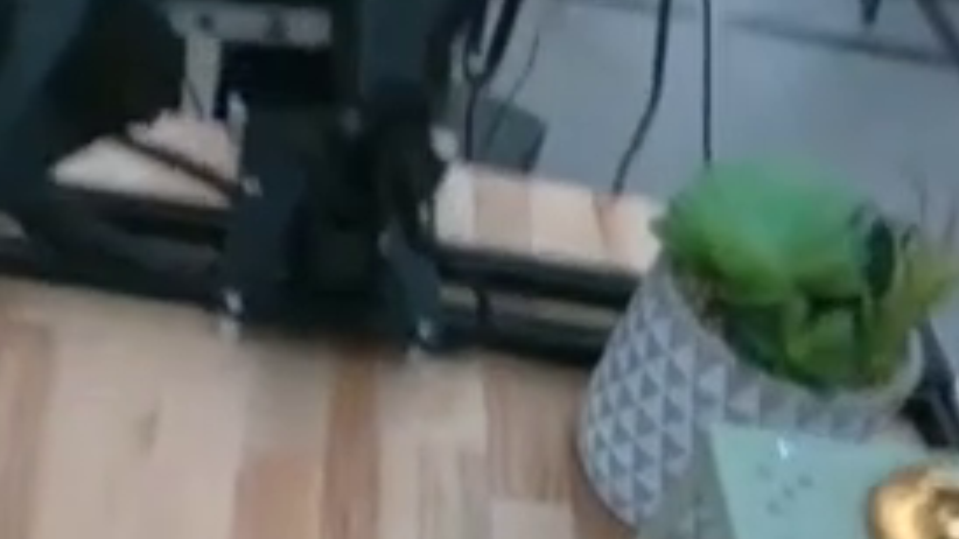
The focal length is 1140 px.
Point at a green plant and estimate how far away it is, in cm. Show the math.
Pixel: (810, 274)
Edges: (662, 217), (915, 328)
Size in pixels = sqrt((915 - 662)^2 + (328 - 217)^2) = 276 px
Actual size: about 12.1 cm
Distance from the camera = focal length * actual size / size in pixels = 1140 * 12.1 / 276 = 50.0 cm
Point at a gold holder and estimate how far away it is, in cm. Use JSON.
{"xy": [950, 519], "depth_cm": 39.7}
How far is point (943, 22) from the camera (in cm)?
299.4
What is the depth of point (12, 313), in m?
0.612
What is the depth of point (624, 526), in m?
0.588
